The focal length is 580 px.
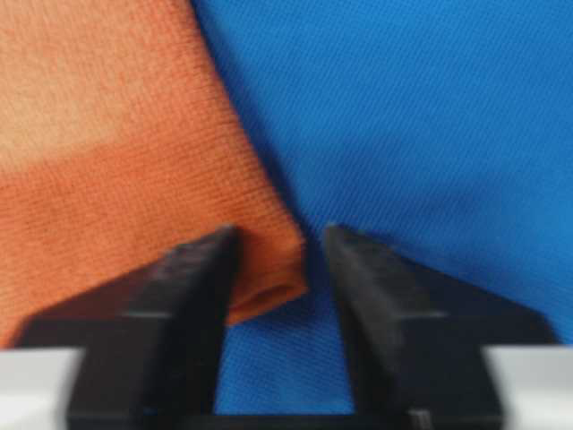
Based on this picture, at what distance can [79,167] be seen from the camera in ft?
0.526

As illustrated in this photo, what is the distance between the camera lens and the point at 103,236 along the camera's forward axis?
0.158 meters

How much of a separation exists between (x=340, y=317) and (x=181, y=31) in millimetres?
89

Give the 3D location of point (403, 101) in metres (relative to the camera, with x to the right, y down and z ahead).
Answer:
(0.034, -0.034, 0.164)

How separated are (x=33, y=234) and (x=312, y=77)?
89mm

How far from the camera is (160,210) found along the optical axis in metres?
0.157

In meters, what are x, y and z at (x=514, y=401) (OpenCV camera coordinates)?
(0.031, 0.024, 0.078)

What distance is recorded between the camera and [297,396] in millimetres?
163

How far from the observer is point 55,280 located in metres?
0.157

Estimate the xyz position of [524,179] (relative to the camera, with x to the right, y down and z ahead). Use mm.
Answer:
(66, -12, 160)

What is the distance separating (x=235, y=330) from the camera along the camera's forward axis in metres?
0.165

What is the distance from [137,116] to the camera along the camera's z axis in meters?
0.160

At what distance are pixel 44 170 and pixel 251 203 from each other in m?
0.059

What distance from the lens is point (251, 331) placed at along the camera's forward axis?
16.5cm

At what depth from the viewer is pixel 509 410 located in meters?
0.078

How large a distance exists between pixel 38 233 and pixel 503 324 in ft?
0.404

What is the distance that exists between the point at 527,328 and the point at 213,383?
6.8 centimetres

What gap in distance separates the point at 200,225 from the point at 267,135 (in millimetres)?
33
